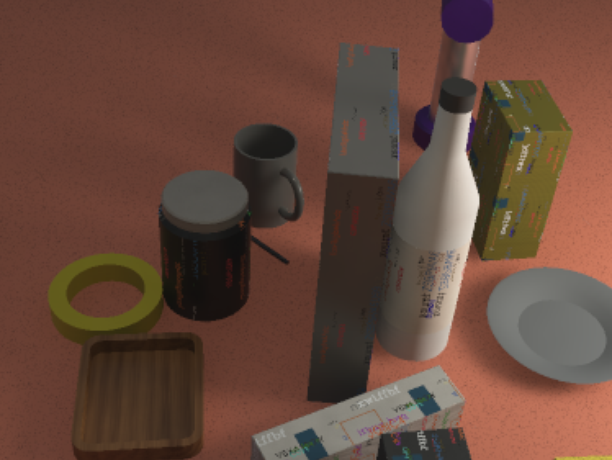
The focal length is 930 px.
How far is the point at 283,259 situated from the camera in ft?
3.335

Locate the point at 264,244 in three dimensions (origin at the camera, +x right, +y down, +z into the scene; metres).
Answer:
(-0.046, 0.016, 1.032)

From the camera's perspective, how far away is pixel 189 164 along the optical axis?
1.154m

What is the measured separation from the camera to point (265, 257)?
3.395 ft

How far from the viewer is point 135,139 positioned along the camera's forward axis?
1.186 m

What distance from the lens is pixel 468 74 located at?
44.80 inches

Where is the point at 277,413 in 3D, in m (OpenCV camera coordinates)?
(-0.027, 0.172, 0.874)

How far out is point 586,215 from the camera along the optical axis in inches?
44.32

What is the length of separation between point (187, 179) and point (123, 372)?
194 millimetres

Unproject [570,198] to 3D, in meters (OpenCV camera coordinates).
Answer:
(0.334, -0.040, 1.149)

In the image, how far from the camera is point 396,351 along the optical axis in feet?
3.045

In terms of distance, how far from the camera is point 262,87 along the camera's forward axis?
1.297 metres

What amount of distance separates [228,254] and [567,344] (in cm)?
36.5

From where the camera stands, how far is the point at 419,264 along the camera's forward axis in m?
0.846
